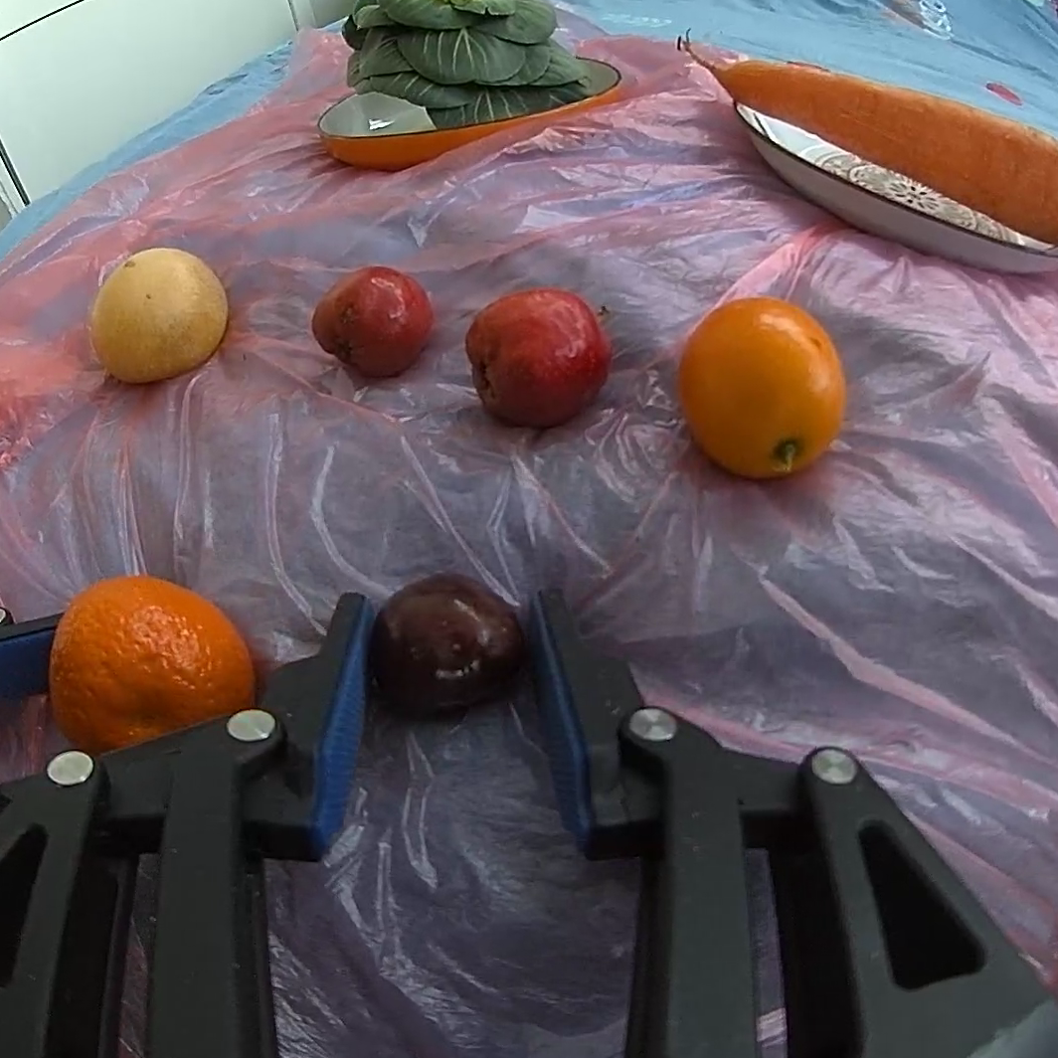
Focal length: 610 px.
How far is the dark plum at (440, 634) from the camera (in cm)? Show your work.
Physical size: about 2.5 cm
Edge pixels: (422, 578), (465, 710)
Size in pixels = sqrt((465 - 422)^2 + (710 - 578)^2) = 139 px
Distance = focal length * physical size / size in pixels = 610 * 2.5 / 139 = 11.0 cm
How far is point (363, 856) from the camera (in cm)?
8.8
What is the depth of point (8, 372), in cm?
20.3
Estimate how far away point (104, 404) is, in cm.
19.5
